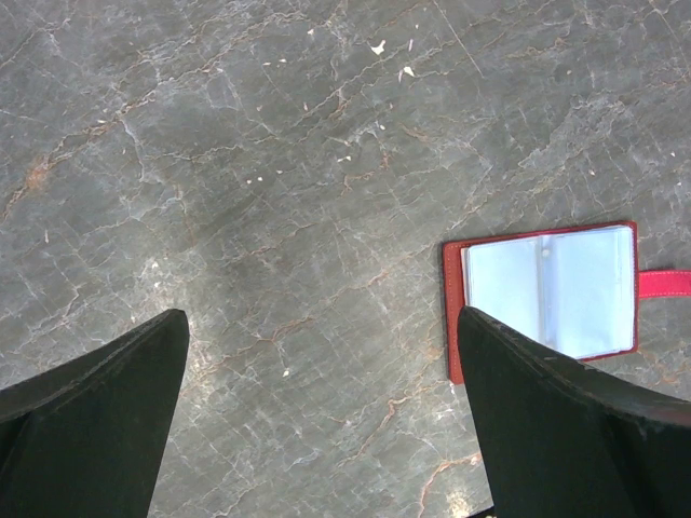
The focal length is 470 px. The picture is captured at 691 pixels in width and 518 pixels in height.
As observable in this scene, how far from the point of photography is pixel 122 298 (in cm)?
29.2

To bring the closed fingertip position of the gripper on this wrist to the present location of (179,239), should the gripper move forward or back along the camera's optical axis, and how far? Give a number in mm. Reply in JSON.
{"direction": "forward", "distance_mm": 148}

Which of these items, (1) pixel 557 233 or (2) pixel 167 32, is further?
(1) pixel 557 233

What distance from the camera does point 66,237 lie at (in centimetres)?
28.2

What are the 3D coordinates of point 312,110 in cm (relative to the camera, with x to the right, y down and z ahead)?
(-2.2, -9.8, 30.7)

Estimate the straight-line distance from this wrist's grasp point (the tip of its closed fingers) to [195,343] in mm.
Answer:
184

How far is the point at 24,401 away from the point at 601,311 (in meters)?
0.376

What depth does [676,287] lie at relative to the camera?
1.218ft

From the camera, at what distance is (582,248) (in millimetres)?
350

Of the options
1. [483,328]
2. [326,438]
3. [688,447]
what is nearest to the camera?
[688,447]

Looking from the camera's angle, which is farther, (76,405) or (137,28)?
(137,28)

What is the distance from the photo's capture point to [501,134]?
1.106 ft

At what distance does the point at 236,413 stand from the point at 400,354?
0.396 feet

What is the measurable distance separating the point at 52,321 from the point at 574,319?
1.188 feet

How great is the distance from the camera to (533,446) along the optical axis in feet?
0.313

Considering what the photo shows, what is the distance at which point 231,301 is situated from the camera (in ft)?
1.008

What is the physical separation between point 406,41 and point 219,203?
166mm

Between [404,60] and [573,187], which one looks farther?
[573,187]

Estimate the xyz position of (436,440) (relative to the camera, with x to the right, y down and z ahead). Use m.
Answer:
(0.067, 0.135, 0.349)

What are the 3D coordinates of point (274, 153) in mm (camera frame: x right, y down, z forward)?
(-47, -69, 304)

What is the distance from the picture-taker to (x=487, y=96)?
0.332 meters

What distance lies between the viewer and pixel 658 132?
36.5 centimetres

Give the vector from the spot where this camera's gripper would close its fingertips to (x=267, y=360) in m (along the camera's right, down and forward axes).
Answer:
(-0.046, 0.050, 0.167)

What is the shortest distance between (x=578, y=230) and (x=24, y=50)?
0.387 m

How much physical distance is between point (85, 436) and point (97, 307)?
0.766 feet

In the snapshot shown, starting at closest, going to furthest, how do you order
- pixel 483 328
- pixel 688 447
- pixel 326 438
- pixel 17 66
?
pixel 688 447, pixel 483 328, pixel 17 66, pixel 326 438

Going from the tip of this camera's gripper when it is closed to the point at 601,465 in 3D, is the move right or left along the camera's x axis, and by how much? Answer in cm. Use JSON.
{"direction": "right", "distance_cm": 4.7}
